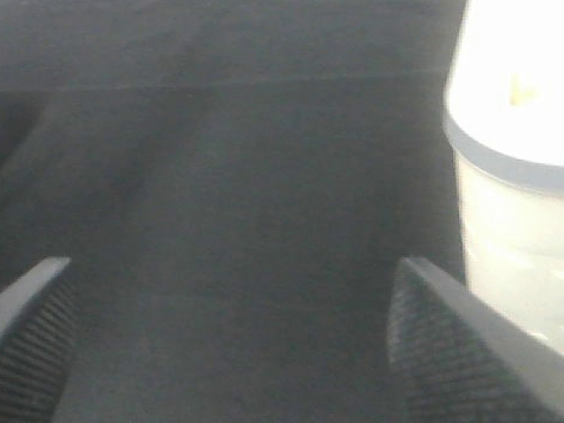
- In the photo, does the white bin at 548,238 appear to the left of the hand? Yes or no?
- no
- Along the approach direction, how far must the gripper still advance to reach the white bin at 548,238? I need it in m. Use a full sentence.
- Along the gripper's pointing direction, the white bin at 548,238 lies ahead of the fingertips by 0.142 m.
